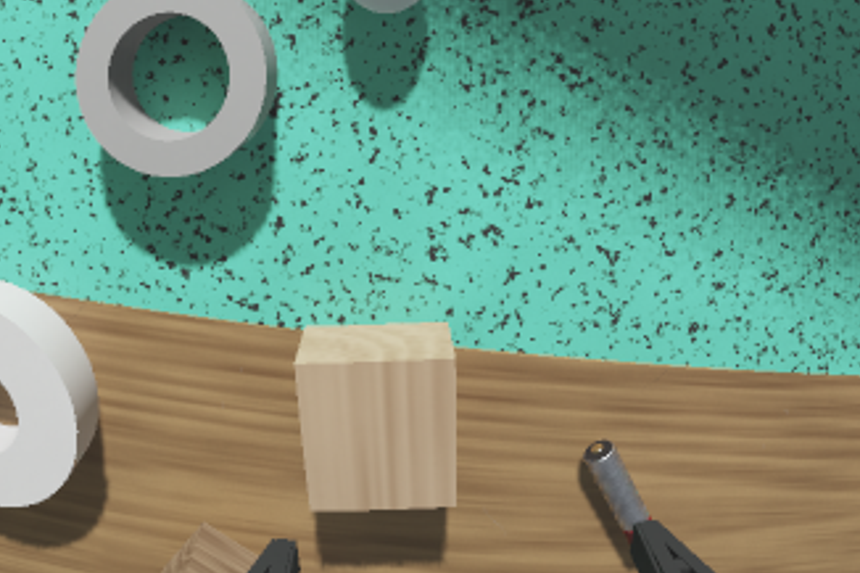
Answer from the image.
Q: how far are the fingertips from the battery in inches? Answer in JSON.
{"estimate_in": 4.0}

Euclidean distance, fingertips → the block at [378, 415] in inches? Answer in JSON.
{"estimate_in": 2.5}

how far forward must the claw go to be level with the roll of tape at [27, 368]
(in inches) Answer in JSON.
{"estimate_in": 2.6}

